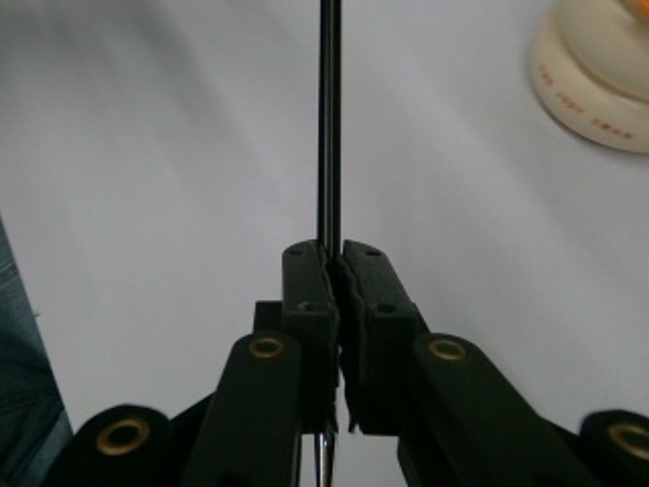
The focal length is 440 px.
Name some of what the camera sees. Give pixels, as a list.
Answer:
- stick (327,122)

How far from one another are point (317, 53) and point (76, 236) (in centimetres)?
16.7

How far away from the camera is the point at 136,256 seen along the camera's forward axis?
21.4 centimetres

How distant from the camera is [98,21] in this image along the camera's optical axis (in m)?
0.273

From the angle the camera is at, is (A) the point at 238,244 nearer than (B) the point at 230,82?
Yes

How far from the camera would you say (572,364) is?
0.611ft

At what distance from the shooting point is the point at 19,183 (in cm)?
23.3

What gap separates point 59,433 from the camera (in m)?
0.295

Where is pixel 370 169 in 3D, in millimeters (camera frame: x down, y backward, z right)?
(-37, -223, 22)

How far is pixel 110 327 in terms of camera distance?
201 mm

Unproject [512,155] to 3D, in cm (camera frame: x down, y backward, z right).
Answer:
(-4.3, -22.1, 9.0)

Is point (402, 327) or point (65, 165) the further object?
point (65, 165)

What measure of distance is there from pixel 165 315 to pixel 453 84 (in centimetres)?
18.9

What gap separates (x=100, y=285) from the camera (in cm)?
20.9

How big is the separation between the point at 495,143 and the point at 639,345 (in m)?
0.106

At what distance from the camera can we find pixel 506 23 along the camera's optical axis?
0.821ft

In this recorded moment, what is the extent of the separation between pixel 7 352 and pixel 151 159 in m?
0.200
